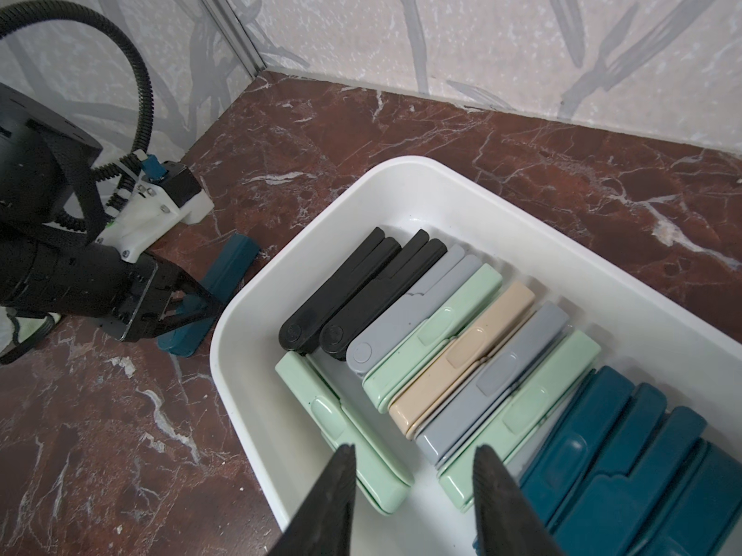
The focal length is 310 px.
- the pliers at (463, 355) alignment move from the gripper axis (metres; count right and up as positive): 0.039, -0.067
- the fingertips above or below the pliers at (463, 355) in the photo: below
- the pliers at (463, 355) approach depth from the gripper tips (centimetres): 12.7
